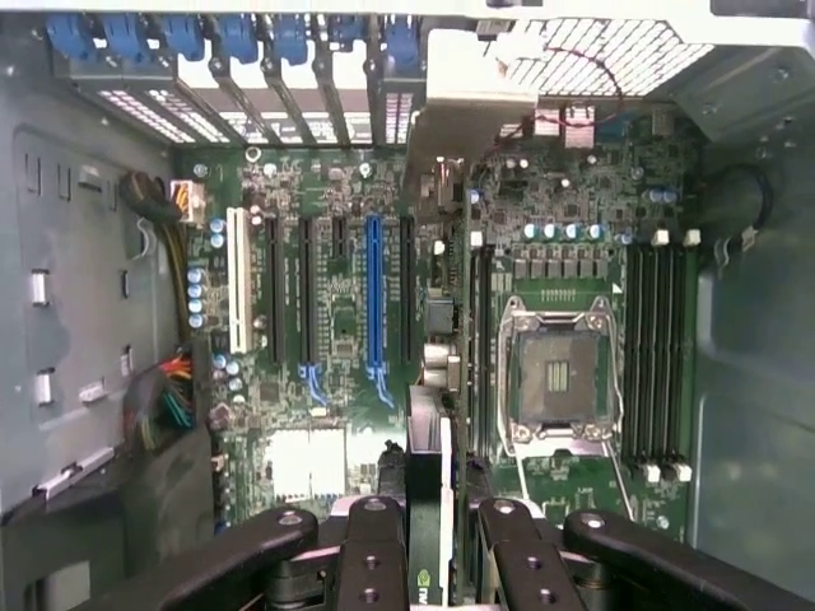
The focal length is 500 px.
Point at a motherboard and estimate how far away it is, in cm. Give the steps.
Pixel: (335, 298)
Edge pixels: (189, 318), (691, 328)
Size in pixels = √((691 - 189)² + (328 - 318)²) = 502 px
Actual size ≈ 31.6 cm
Depth = focal length × actual size / size in pixels = 500 × 31.6 / 502 = 31.5 cm
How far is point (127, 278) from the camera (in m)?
0.253
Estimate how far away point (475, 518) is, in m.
0.107
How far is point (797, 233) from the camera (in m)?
0.243
